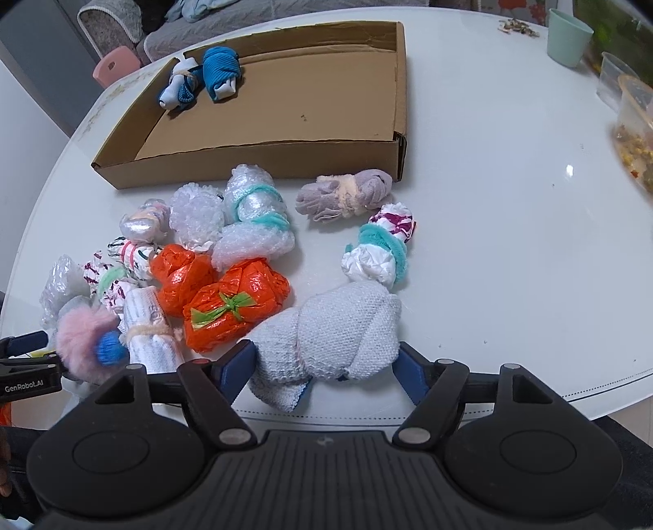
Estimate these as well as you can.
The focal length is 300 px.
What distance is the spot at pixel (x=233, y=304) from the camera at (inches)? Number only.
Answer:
7.1
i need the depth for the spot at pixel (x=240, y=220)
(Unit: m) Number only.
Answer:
0.193
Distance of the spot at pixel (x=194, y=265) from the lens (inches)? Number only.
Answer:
7.6
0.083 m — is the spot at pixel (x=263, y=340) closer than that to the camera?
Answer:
No
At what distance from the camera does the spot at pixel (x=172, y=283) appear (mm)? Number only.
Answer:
191
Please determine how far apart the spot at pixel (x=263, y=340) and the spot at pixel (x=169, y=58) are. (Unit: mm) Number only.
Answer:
636
